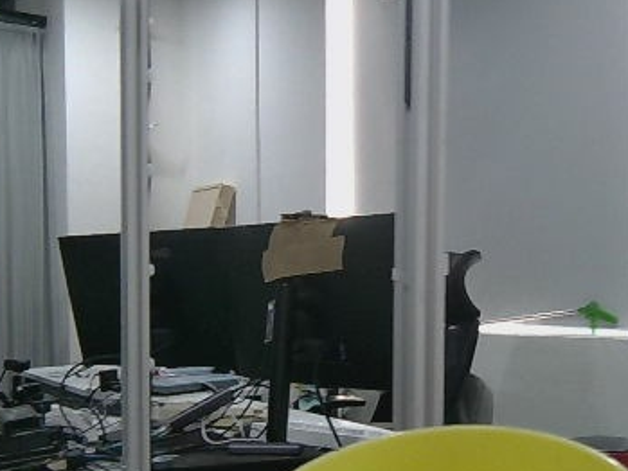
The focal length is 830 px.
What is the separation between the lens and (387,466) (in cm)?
16.6

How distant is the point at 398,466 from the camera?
0.545 feet

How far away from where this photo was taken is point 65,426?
1386 millimetres

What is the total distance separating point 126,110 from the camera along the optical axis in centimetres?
121.5

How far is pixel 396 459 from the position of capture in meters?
0.17

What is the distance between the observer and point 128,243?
1.18 m

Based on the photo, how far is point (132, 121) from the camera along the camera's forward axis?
47.58 inches

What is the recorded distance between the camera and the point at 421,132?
828mm
